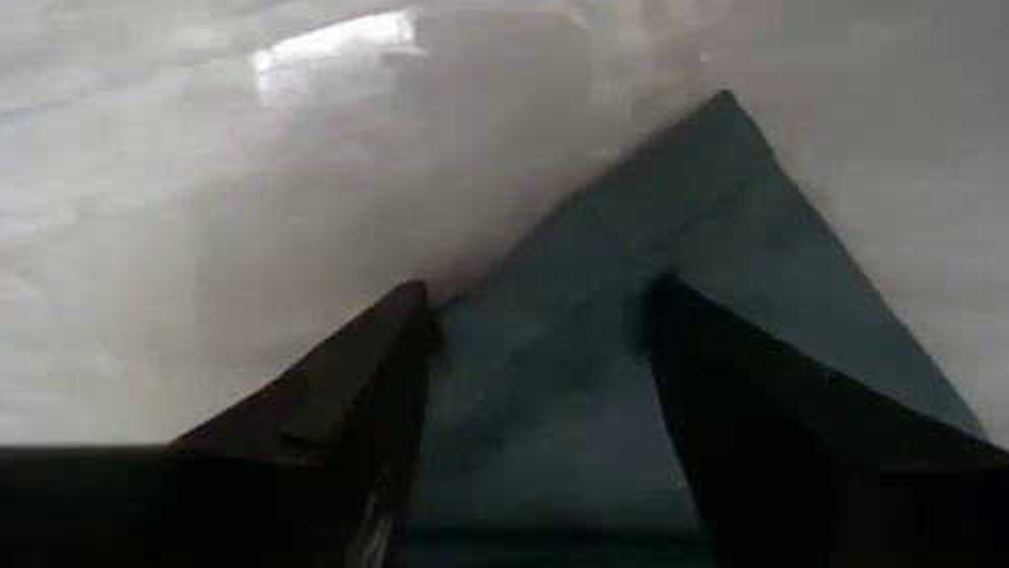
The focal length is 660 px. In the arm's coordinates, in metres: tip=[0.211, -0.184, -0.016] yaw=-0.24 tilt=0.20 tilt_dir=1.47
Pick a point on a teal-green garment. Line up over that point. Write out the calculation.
Teal-green garment: pixel (546, 462)
Spot straight below the gripper: (537, 315)
Error right in the picture ≈ 0.002 m
Error up in the picture ≈ -0.025 m
Picture right, in the arm's axes = (cos(yaw), sin(yaw)) = (cos(-0.24), sin(-0.24)) = (0.971, -0.238)
Picture up, in the arm's axes = (-sin(yaw), cos(yaw)) = (0.238, 0.971)
Move = error right · picture right + error up · picture up = 0.002 · (0.971, -0.238) + (-0.025) · (0.238, 0.971) = (-0.004, -0.025) m
Goal = tip + move = (0.211, -0.184) + (-0.004, -0.025) = (0.207, -0.209) m
Length of the move = √((-0.004)² + (-0.025)²) = 0.025 m
Lined up before the move (within 0.02 m)? 0.025 ≥ 0.02, so no
